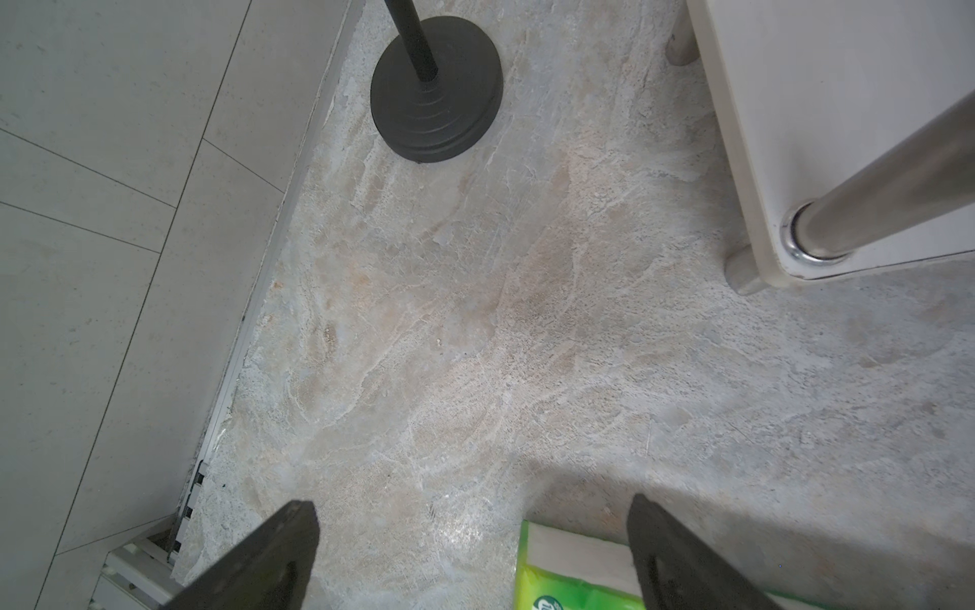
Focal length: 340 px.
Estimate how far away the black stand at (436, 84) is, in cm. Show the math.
Actual size ≈ 11.0 cm
Endpoints: (374, 74), (501, 95)
Size in pixels = √((501 - 374)² + (95 - 74)²) = 129 px
Distance = focal length · actual size / size in pixels = 340 · 11.0 / 129 = 29.0 cm
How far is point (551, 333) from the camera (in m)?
0.24
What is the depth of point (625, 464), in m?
0.22
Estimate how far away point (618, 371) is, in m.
0.23
